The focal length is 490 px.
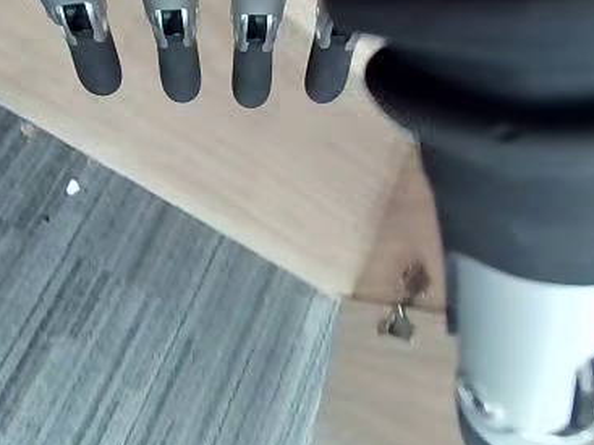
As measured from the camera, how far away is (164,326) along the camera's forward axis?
2.095ft

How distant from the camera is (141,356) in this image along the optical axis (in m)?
0.620

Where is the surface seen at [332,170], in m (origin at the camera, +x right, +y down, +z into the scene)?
(0.051, -0.077, 0.725)

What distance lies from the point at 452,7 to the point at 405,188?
0.698 metres

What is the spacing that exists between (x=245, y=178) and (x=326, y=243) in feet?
0.520

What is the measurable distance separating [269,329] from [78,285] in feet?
0.919

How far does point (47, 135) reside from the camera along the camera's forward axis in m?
0.560

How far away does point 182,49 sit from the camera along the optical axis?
14.9cm

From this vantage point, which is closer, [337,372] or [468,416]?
[468,416]

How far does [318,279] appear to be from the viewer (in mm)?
734

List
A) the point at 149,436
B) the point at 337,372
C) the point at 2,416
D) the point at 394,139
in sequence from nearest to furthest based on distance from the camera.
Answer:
the point at 2,416
the point at 149,436
the point at 337,372
the point at 394,139

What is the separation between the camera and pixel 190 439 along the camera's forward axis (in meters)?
0.655

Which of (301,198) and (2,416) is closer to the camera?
(2,416)

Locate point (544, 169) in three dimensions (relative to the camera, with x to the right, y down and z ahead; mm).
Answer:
(21, -5, 44)

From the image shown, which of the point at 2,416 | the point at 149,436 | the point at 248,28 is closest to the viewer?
the point at 248,28

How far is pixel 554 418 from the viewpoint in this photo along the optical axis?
0.211 ft

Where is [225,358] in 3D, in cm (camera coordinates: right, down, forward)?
(-10.0, 18.6, 68.7)

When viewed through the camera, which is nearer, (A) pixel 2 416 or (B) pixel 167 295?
(A) pixel 2 416

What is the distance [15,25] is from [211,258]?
1.228 feet

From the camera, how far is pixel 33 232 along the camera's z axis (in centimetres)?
55.1

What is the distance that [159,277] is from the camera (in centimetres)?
63.7

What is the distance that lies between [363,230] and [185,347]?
309mm
